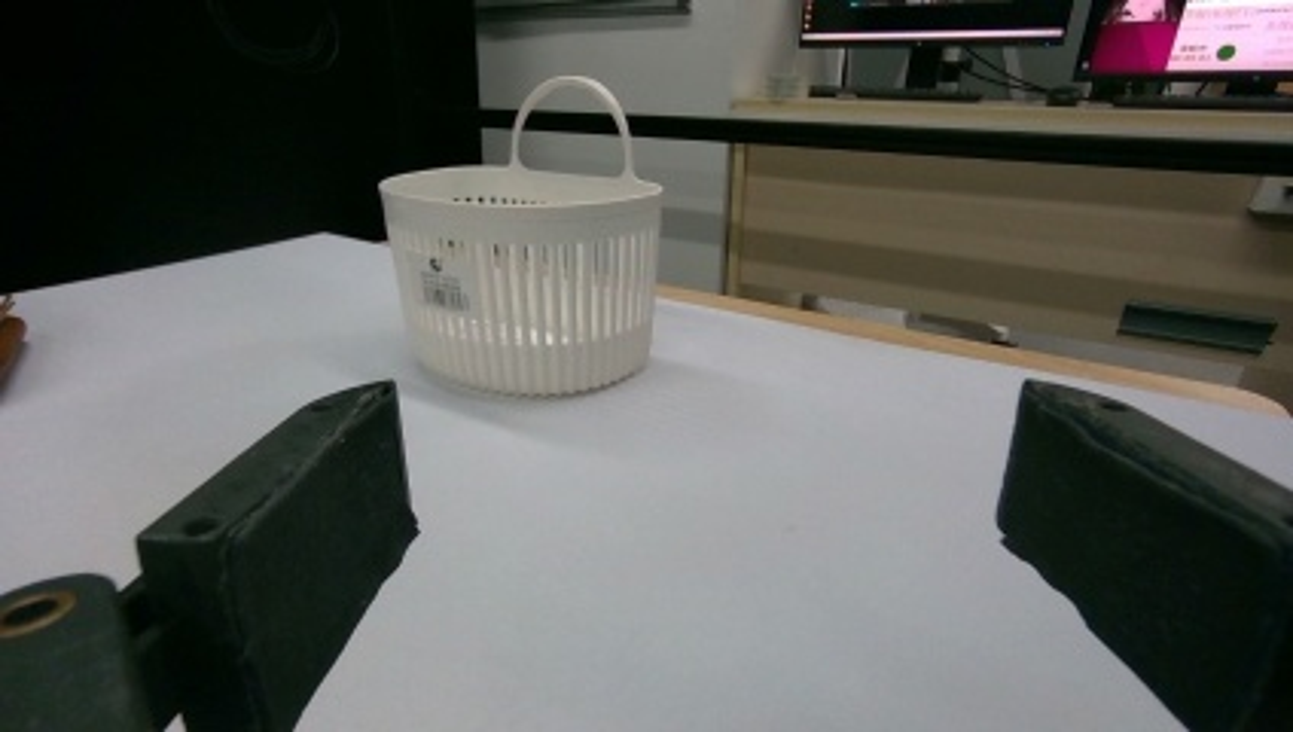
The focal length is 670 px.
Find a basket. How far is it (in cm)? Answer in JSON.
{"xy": [522, 245], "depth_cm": 31.0}
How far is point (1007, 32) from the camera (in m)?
1.485
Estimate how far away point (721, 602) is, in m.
0.215
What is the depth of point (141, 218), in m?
0.974
